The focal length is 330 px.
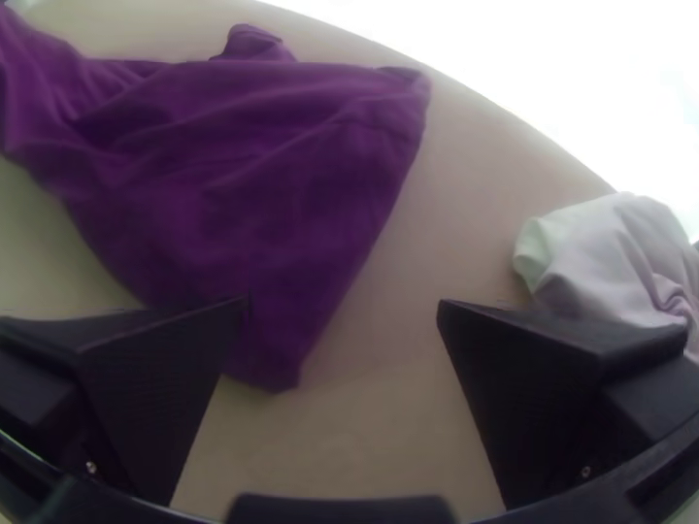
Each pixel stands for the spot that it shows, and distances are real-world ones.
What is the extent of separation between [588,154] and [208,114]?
53.1 centimetres

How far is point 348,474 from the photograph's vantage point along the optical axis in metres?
0.165

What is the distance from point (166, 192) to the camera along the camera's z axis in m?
0.146

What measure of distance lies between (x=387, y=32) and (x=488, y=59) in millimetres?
151

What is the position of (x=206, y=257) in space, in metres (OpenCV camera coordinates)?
(-0.065, -0.001, 0.143)

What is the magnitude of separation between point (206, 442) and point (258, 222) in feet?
0.419

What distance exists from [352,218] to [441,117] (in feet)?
0.656

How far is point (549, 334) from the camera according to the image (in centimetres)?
5.7

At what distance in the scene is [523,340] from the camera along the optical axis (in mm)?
65

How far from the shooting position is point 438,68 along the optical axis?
0.335 m

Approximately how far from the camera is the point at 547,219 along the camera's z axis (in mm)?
238

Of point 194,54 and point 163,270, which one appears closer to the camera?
point 163,270

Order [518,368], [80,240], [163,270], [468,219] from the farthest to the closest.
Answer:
[468,219], [80,240], [163,270], [518,368]

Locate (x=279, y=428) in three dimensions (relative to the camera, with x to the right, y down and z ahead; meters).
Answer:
(-0.039, 0.095, 0.169)

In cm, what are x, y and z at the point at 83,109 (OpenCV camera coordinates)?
(-17.8, -9.5, 15.1)

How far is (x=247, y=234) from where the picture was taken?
148 mm

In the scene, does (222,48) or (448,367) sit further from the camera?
(222,48)

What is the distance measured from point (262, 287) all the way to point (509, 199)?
0.229 m

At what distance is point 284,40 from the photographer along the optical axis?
0.994ft

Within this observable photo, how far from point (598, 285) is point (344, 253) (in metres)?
0.153

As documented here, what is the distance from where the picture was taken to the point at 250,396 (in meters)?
0.173

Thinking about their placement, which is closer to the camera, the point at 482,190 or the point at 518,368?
the point at 518,368

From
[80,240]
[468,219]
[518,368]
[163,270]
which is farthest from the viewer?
[468,219]
